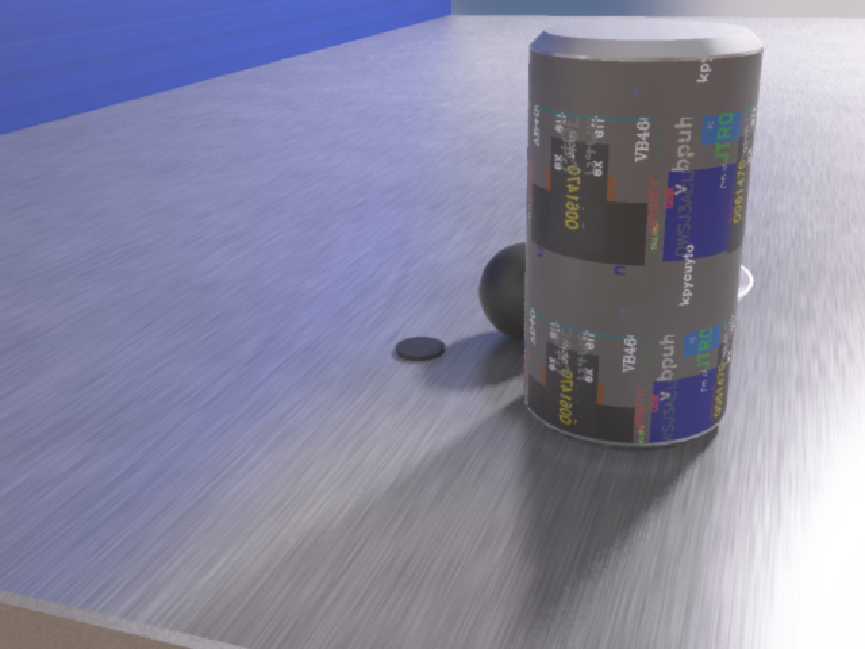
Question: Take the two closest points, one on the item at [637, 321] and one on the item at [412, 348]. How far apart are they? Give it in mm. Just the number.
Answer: 43

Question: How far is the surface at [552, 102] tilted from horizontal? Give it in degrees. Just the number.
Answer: 90

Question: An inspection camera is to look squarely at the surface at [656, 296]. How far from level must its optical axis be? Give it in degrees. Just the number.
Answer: 0

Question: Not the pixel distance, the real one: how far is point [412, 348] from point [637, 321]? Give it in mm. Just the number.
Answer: 114

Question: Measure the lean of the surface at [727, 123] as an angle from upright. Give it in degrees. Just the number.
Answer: 0

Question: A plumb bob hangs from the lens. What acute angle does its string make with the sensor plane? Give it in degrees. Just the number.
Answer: 22

